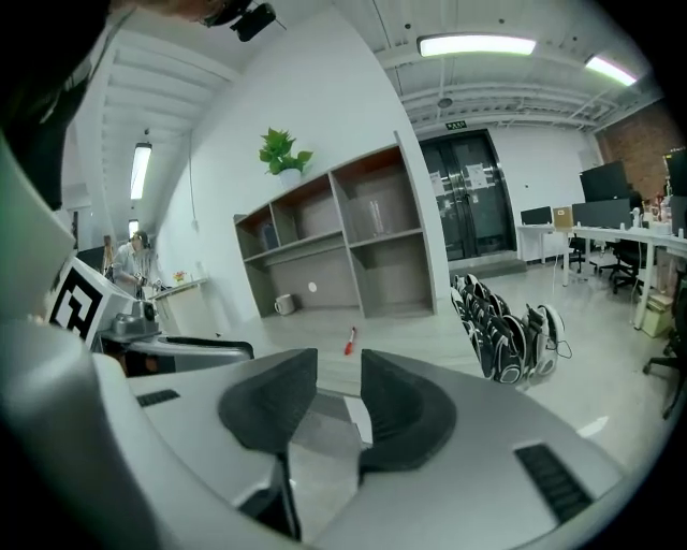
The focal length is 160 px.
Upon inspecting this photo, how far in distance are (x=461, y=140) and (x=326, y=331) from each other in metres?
3.896

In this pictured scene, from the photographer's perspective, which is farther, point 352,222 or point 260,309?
point 260,309

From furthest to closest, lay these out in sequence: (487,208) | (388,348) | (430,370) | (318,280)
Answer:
1. (487,208)
2. (318,280)
3. (388,348)
4. (430,370)

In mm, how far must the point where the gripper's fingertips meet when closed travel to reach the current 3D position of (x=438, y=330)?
415

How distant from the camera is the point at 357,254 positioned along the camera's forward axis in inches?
24.15

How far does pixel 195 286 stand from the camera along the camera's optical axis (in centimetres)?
104.5

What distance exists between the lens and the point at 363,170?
545 mm

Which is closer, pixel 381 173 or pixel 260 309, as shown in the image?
pixel 381 173

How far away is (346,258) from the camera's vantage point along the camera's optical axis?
2.317ft

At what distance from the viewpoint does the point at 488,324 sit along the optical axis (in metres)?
0.783

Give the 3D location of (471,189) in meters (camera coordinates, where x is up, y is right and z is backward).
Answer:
(1.521, 2.386, -2.341)

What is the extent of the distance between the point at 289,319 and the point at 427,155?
3566 millimetres

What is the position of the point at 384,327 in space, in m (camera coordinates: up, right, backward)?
(-0.178, 0.136, -0.498)

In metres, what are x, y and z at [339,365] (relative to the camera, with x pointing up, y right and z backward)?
(-0.232, -0.007, -0.368)

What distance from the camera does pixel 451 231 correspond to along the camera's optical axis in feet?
8.834

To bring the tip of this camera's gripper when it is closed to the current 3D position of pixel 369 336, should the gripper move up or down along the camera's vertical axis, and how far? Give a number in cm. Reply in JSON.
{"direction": "down", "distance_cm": 14.2}

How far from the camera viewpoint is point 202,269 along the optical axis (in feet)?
4.327

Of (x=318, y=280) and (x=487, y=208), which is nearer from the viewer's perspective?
(x=318, y=280)

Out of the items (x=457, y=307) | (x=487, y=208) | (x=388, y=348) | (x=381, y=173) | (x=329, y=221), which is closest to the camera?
(x=388, y=348)

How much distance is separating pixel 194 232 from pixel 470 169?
4292mm

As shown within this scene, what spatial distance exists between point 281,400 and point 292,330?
612mm

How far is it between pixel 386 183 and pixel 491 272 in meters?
3.020

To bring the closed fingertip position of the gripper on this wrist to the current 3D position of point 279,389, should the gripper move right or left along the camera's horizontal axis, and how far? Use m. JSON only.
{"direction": "left", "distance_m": 0.023}

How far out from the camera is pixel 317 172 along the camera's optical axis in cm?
66.0

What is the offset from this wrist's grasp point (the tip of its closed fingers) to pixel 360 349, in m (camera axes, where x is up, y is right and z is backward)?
(-0.157, 0.055, -0.307)

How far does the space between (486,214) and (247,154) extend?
3.626m

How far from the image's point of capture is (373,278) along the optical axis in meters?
0.677
